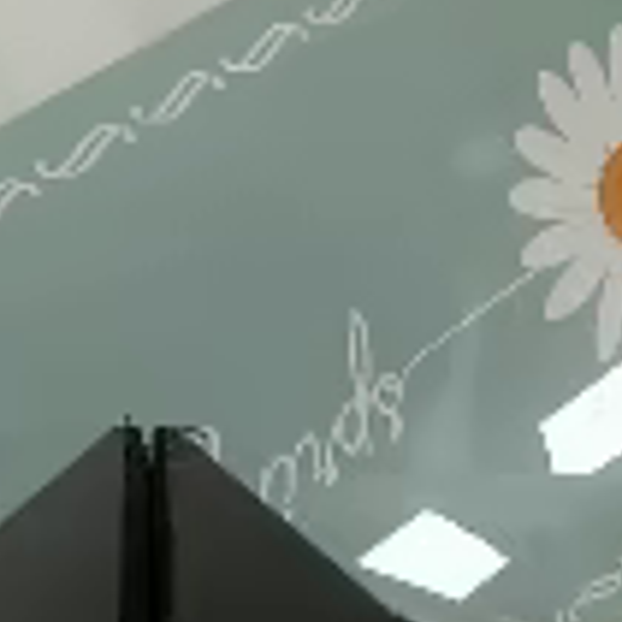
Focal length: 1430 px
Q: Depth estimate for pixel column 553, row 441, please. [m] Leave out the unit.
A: 0.504
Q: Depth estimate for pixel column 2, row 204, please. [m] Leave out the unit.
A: 0.388
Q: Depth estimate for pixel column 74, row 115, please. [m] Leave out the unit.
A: 0.398
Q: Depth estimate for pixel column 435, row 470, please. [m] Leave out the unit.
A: 0.475
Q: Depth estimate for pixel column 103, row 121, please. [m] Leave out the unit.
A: 0.404
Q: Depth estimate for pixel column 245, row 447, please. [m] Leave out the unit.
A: 0.434
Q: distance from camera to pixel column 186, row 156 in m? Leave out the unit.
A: 0.419
